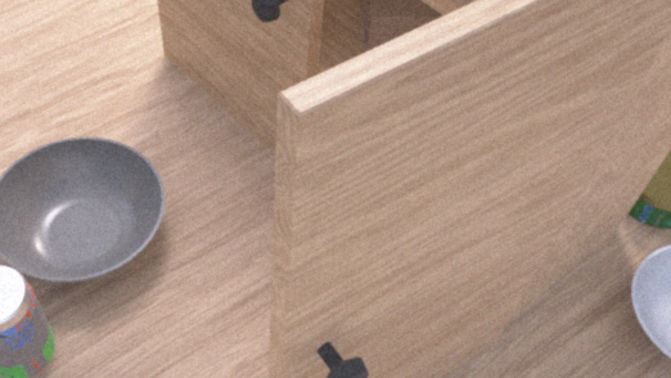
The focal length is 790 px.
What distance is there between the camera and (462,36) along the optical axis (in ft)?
1.022

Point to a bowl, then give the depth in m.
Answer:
(75, 210), 0.757 m

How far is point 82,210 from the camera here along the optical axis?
0.758 metres

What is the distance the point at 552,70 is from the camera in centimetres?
38.0

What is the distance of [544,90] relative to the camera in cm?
39.1

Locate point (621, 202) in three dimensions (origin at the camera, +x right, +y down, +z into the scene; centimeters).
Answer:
(24.5, 1.3, 71.6)

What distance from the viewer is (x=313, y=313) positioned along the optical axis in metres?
0.414

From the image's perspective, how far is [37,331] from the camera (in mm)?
618

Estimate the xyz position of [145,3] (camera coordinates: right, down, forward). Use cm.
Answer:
(-23.2, -22.7, 95.7)

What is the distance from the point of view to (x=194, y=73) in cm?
86.5

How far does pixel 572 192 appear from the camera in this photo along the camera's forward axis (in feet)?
1.740
